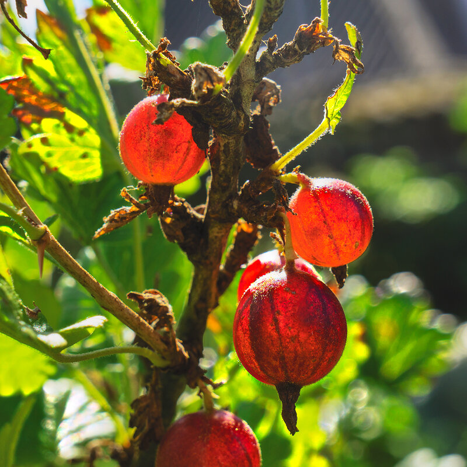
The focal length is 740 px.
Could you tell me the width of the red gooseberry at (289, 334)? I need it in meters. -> Best guess: 0.017 meters.
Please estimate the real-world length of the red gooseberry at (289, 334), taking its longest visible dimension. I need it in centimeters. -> I make the red gooseberry at (289, 334) about 2.5 centimeters.
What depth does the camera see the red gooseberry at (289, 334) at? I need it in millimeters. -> About 108 millimeters.
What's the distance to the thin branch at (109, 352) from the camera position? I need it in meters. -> About 0.112 meters from the camera.
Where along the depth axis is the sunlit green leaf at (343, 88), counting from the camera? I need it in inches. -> The sunlit green leaf at (343, 88) sits about 4.5 inches away.
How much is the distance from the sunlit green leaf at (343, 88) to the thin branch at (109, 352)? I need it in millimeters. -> Somewhere around 54 millimeters.
